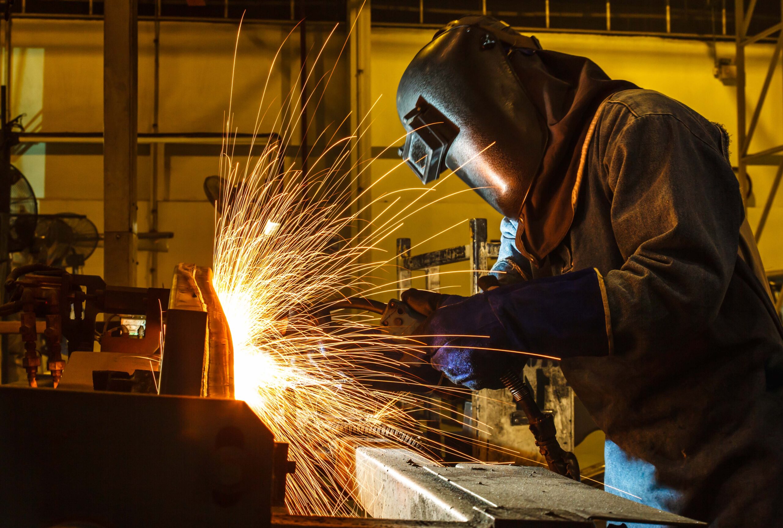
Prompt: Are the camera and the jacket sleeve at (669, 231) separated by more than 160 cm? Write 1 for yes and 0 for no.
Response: 0

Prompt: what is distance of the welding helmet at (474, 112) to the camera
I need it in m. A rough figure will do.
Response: 1.45 m

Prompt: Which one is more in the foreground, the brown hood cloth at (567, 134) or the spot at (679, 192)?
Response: the spot at (679, 192)

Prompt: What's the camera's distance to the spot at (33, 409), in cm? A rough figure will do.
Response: 78 cm

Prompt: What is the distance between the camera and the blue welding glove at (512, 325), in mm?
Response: 1148 mm

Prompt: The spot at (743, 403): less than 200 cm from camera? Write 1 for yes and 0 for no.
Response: 1

